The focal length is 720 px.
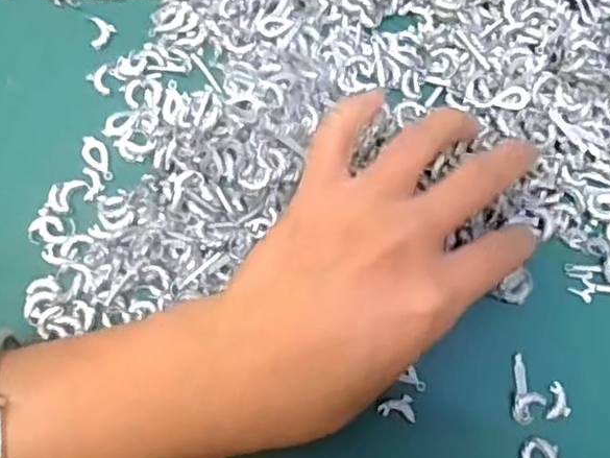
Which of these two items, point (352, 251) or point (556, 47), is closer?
point (352, 251)

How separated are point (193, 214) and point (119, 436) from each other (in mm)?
94

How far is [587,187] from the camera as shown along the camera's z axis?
298 mm

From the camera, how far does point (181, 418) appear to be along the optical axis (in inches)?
9.06

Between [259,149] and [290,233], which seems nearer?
[290,233]

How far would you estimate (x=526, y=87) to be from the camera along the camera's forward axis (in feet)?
0.976

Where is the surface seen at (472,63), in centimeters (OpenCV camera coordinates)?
(7.1, -7.1, 30.2)

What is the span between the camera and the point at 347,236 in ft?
0.773

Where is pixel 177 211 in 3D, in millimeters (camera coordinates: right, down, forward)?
(-51, -7, 292)

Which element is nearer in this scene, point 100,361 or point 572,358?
point 100,361

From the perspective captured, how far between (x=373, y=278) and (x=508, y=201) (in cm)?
8.1

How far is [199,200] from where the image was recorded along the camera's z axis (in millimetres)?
292

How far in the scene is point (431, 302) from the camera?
224 millimetres

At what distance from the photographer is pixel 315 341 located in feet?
0.745

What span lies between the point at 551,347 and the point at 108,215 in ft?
0.609

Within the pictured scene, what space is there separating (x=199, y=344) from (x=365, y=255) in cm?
5.9

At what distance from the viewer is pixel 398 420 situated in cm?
28.4

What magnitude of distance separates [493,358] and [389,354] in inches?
3.10

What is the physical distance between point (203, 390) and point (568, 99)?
190 millimetres

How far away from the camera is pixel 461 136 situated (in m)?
0.263

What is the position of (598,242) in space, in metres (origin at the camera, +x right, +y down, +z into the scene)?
(0.120, 0.005, 0.294)
